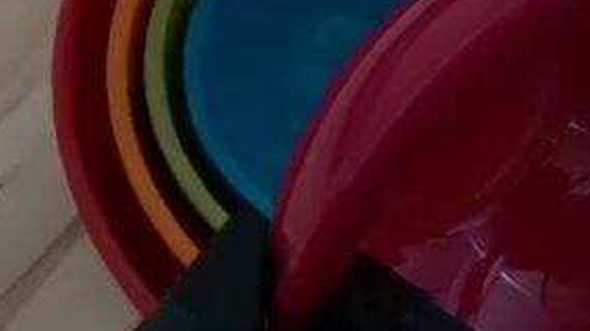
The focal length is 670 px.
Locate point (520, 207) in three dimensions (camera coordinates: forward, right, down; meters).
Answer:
(0.149, 0.048, 0.009)

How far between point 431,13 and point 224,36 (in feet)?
0.627

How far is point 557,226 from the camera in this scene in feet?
0.497

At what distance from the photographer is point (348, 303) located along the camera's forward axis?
7.7 cm

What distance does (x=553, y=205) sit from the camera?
15.0cm

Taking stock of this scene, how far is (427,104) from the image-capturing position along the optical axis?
0.080 meters

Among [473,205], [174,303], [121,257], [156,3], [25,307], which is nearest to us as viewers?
[174,303]

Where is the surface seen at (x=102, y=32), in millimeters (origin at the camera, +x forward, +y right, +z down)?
(246, -73, -50)

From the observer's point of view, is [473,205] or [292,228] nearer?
[292,228]

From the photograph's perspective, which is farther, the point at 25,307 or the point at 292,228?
the point at 25,307

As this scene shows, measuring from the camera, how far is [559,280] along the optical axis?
0.504 ft

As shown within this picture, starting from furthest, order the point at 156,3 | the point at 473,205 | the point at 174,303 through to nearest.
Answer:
the point at 156,3
the point at 473,205
the point at 174,303

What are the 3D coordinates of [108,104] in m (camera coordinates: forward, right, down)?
(0.238, -0.068, -0.022)

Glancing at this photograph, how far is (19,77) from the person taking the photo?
1.075 ft

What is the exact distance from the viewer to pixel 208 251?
90 mm

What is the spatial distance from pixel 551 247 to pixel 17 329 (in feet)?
0.780

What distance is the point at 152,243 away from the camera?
228 millimetres

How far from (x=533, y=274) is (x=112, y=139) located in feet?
0.483

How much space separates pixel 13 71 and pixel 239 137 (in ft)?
0.471

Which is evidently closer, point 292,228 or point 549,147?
point 292,228

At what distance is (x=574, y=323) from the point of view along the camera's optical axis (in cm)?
15.4

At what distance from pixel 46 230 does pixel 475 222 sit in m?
0.226

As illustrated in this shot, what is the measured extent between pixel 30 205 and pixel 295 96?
0.454 feet
